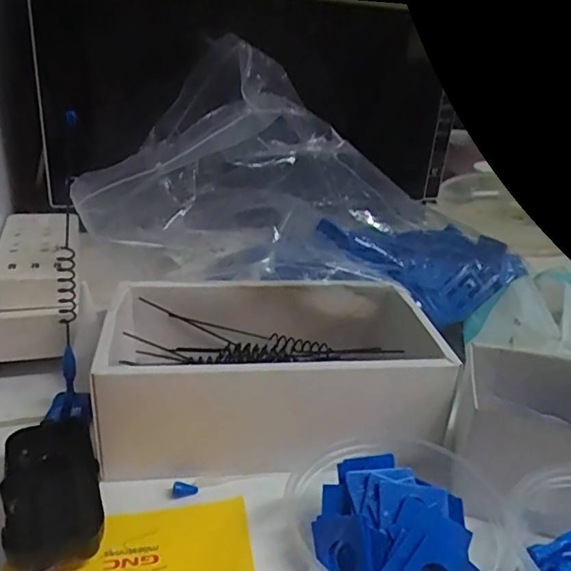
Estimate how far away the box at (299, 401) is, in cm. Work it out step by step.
Edge pixels: (90, 384), (460, 365)
Actual span ≈ 28.5 cm
Apparent span = √((460 − 90)² + (384 − 365)²) = 370 px
Focal length ≈ 540 px
Distance = focal length × actual span ÷ apparent span = 540 × 28.5 ÷ 370 = 41.6 cm
